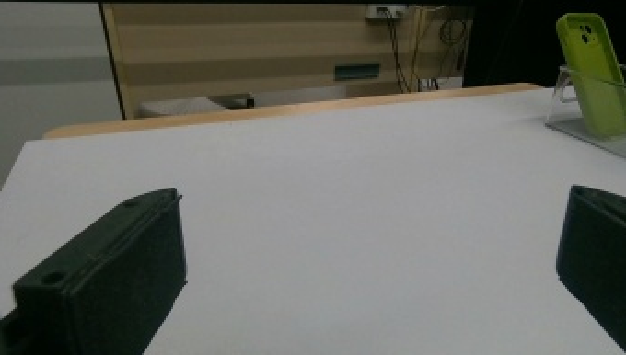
(1) Report the depth value at the spot at pixel (393,24). (Unit: cm)
Solution: 161.7 centimetres
(2) Estimate the camera's range to the spot at pixel (28,21). (Unit: cm)
Solution: 116.8 centimetres
(3) which is nearer, the spot at pixel (269,175) or the spot at pixel (266,238)
Solution: The spot at pixel (266,238)
(4) is the spot at pixel (317,0) more distant from the lens than the spot at pixel (452,245)
Solution: Yes
(5) What is the direct line distance between the spot at pixel (452,245) and the spot at pixel (266,238) (cm)?
Solution: 12.8 centimetres
(6) Between the spot at pixel (393,24) and the spot at pixel (28,21), how far is it (cm)?
Solution: 123.9 centimetres
(7) Give the depth of the spot at pixel (442,179) relative to the camera. (Unit: cm)
Solution: 35.8 centimetres
